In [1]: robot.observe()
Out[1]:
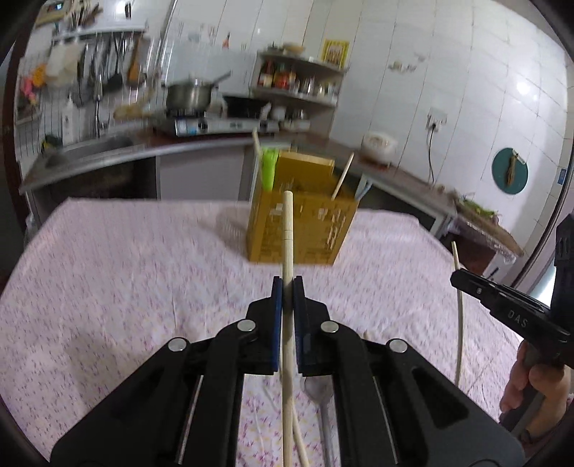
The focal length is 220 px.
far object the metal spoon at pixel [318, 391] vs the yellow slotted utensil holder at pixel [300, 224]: the yellow slotted utensil holder
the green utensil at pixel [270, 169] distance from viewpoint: 11 in
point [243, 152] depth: 48 in
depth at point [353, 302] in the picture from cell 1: 13 in
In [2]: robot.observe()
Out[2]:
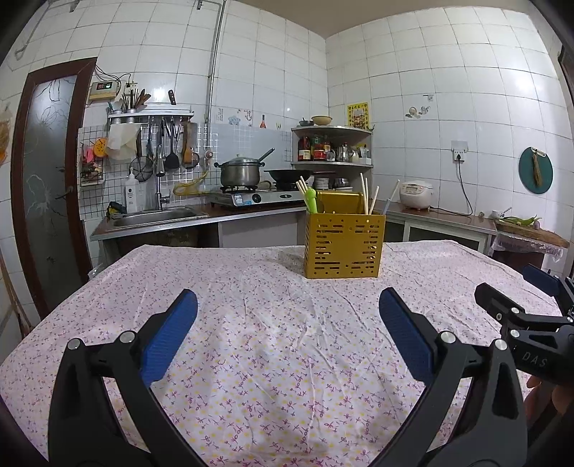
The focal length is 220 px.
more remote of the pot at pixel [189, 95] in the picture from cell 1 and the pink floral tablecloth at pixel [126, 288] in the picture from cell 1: the pot
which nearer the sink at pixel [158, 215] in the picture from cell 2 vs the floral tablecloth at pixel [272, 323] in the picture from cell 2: the floral tablecloth
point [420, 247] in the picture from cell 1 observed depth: 21 in
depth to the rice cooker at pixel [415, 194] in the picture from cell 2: 51 in
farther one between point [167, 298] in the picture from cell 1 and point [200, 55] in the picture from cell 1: point [200, 55] in the picture from cell 1
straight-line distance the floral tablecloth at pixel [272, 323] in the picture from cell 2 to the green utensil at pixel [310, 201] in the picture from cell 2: 9 in
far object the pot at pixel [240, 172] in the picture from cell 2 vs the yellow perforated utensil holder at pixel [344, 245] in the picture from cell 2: the pot
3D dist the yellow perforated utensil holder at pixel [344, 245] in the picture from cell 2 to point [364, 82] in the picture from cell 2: 83 in
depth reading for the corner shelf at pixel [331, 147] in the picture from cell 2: 78 in
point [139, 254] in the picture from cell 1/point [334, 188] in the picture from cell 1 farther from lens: point [334, 188] in the picture from cell 1
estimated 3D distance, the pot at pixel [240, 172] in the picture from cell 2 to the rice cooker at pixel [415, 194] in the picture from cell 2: 45 in
